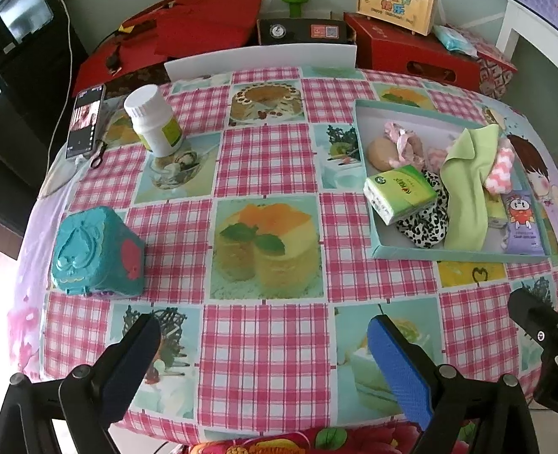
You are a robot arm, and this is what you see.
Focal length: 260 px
The scene depth at the spot at (188, 426) is 18.0 cm.
Measured from the camera, the white bottle at (154, 125) is 28.6 cm away.
The distance between the camera and the teal tray at (373, 225) comes out to 23.6 cm.
The distance from the camera to the green tissue pack at (399, 193) is 22.1 cm.
A straight line from the leopard scrunchie at (428, 225) to the teal tray at (373, 225) would be 7.0 cm long.
